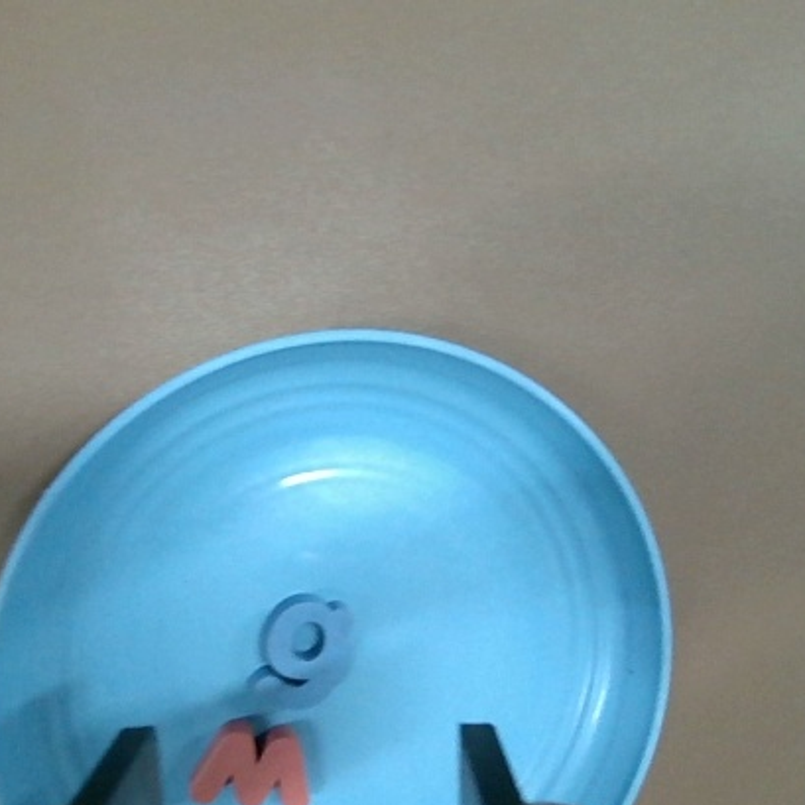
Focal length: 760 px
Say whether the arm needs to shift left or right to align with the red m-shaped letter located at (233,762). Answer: left
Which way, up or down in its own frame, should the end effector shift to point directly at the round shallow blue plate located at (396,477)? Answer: up
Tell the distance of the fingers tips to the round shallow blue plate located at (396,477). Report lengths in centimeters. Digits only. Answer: 9.2
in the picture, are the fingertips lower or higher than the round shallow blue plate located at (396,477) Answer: lower
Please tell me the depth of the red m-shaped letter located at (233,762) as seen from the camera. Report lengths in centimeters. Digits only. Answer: 22.1
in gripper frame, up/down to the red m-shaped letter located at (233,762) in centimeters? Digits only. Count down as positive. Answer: +3.0
